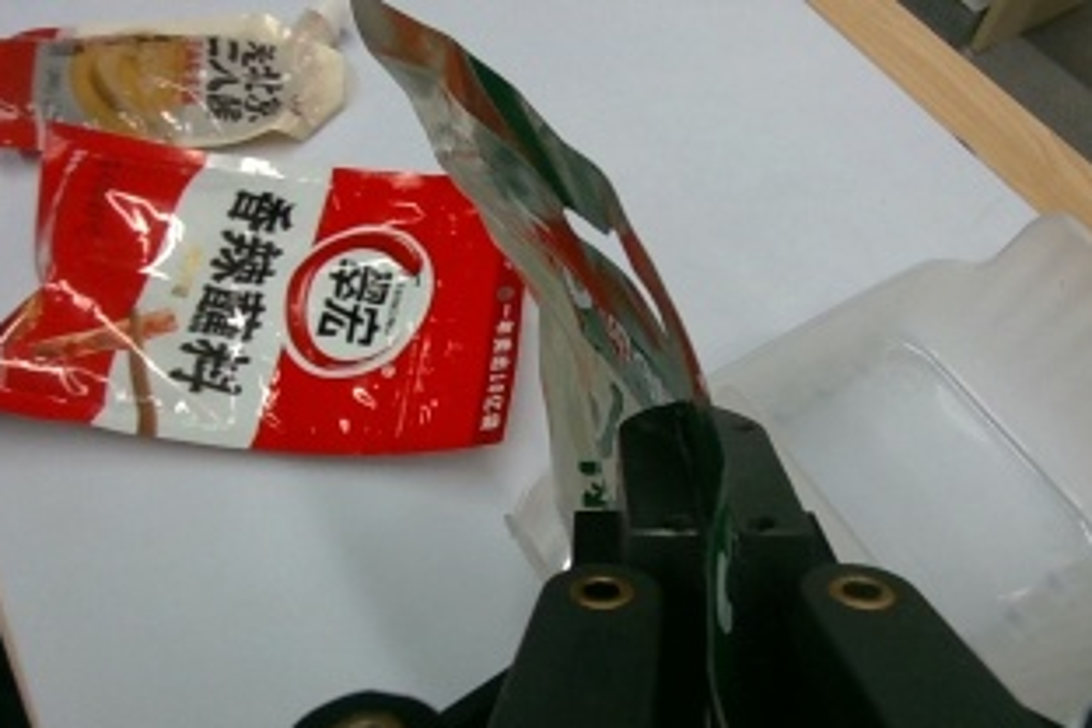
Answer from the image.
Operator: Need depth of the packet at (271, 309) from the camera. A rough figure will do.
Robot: Around 33 cm
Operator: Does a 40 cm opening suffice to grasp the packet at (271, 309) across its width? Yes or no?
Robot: Yes
